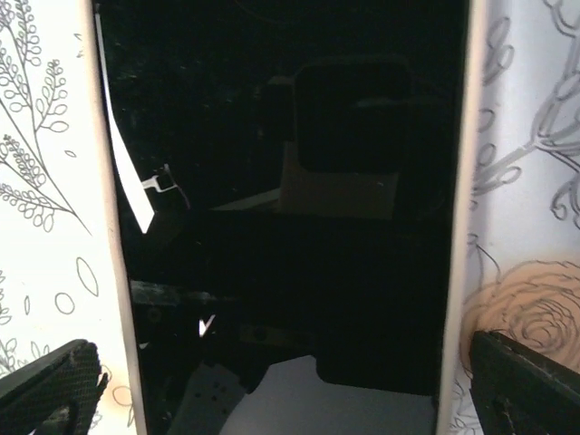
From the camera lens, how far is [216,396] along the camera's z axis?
0.104 metres

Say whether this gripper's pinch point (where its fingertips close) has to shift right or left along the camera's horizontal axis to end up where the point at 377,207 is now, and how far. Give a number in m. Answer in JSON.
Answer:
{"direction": "right", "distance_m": 0.020}

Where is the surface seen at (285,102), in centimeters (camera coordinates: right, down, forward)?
(-0.1, -2.4, 8.3)

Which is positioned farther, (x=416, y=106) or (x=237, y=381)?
(x=237, y=381)

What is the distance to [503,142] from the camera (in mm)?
84

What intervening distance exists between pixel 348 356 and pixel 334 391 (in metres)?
0.011

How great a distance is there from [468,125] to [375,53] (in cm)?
2.5

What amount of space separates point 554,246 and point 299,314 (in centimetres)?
6.0

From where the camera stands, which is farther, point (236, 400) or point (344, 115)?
point (236, 400)

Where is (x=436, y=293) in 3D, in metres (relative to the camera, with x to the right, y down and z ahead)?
(0.034, 0.017, 0.090)

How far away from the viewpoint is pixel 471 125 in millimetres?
83

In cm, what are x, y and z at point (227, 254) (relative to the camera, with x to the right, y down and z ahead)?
(-1.5, 0.9, 9.3)

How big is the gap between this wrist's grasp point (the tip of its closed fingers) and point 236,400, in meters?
0.021

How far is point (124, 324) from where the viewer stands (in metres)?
0.103

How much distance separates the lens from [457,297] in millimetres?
92

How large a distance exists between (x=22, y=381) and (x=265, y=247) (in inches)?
2.14

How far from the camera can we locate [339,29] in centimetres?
7.9

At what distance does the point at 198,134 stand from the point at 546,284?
0.087 meters

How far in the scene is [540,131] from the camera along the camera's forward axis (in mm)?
83

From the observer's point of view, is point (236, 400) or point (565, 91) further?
point (236, 400)

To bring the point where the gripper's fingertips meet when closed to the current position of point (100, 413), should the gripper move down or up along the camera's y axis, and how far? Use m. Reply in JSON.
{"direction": "down", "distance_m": 0.023}

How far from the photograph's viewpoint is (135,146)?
3.55 inches

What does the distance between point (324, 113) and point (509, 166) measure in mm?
42

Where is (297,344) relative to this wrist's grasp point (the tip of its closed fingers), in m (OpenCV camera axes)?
(0.002, -0.003, 0.002)

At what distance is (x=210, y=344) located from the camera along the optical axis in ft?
0.326
